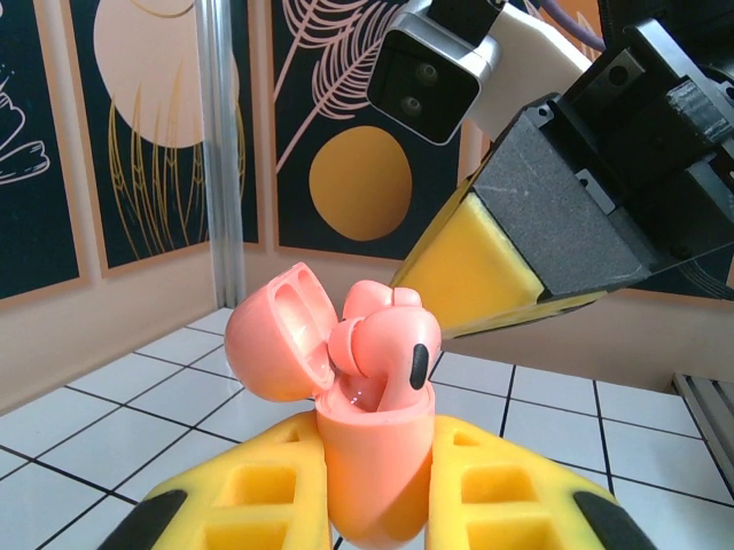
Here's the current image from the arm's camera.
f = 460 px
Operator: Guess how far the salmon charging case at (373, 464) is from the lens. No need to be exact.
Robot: about 3in
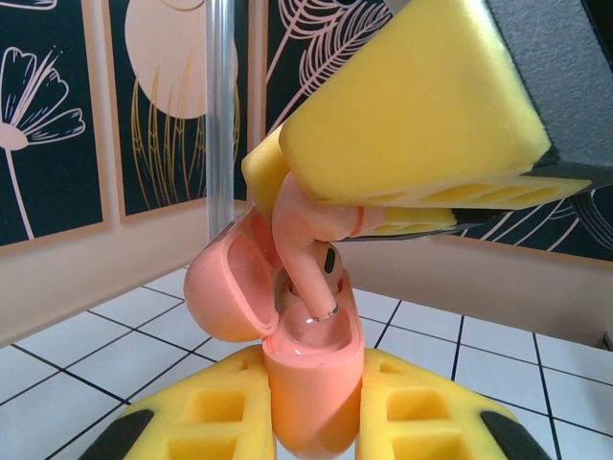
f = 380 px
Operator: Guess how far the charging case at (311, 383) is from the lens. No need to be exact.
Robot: about 3in
